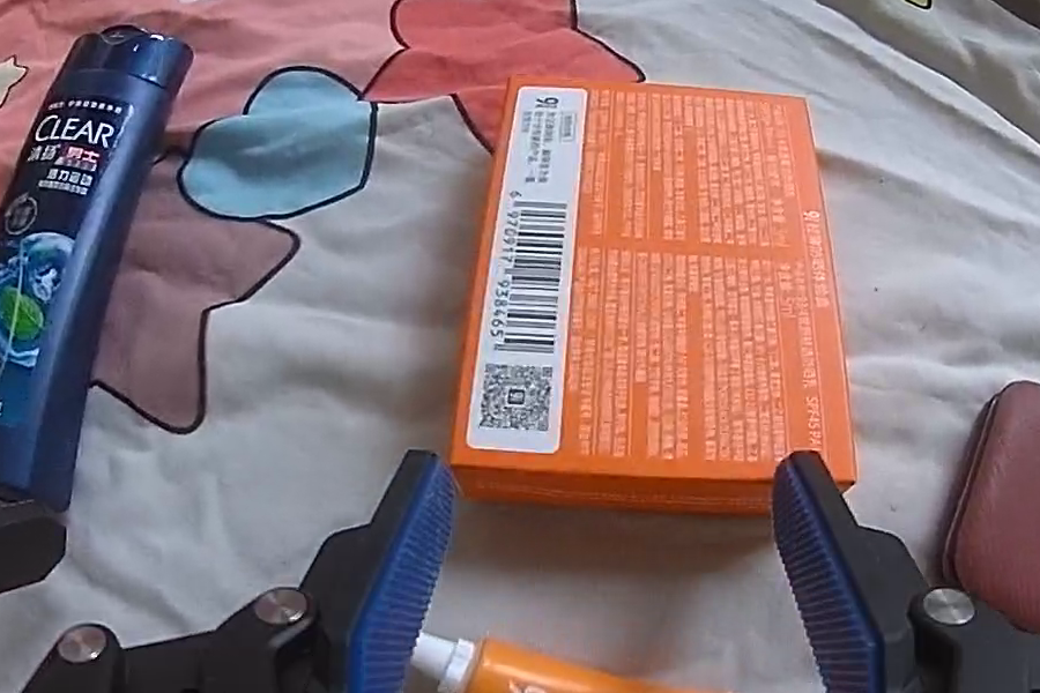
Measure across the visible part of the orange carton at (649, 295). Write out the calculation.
Real span ≈ 7.4 cm
Edges: (474, 286), (837, 306)
Apparent span = sqrt((837 - 474)^2 + (306 - 286)^2) = 364 px
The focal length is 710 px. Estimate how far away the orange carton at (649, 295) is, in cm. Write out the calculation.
Distance = focal length * real span / apparent span = 710 * 7.4 / 364 = 14.4 cm
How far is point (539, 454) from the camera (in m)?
0.12
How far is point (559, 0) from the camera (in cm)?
21.5
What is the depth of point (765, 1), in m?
0.22
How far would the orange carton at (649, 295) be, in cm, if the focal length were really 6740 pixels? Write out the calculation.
Distance = focal length * real span / apparent span = 6740 * 7.4 / 364 = 137.0 cm
